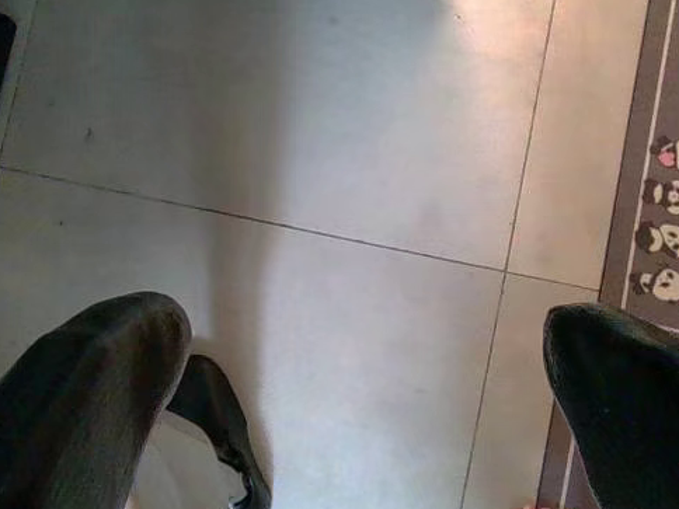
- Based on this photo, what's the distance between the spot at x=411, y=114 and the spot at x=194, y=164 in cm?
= 25.3
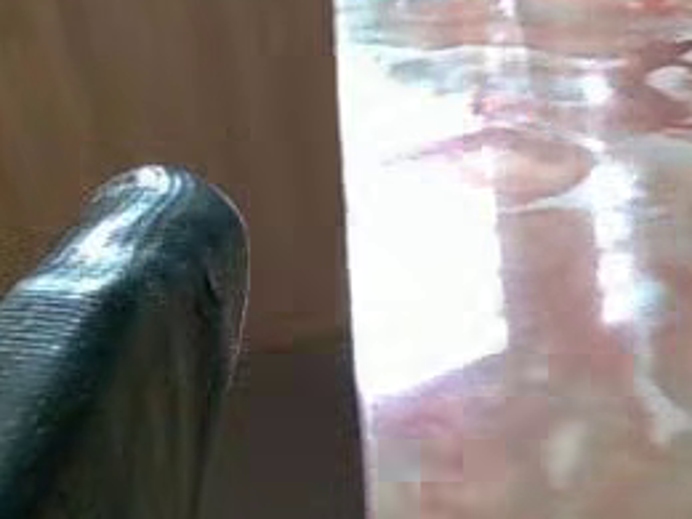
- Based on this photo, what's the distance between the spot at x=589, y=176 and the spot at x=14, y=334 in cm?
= 30.3
